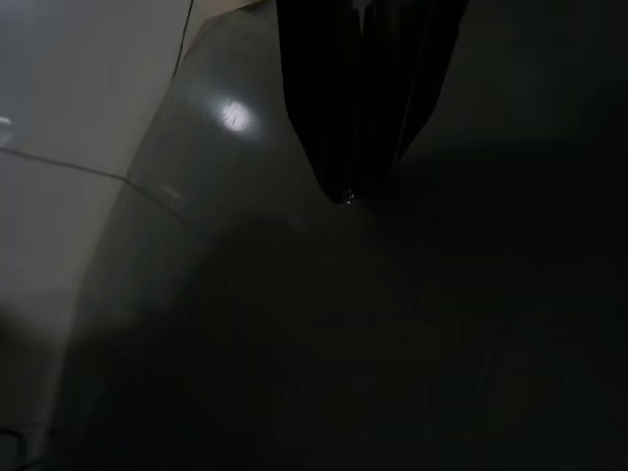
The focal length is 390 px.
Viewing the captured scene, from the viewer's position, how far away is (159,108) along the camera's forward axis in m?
0.638

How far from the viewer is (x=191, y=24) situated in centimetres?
61.0

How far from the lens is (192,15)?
0.605 meters

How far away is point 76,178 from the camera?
64.2 cm

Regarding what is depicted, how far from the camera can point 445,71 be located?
7.1 centimetres

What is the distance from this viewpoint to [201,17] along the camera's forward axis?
61.0 cm

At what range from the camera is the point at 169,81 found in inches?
24.70
